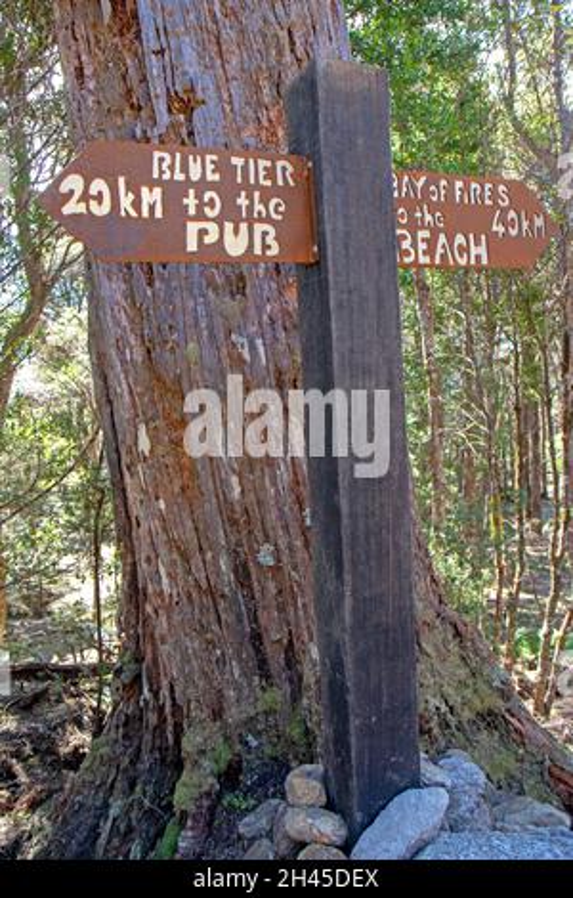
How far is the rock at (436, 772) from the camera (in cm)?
248.8
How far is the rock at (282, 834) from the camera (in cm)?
230.3
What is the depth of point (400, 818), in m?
2.143
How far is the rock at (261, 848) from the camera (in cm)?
238.7
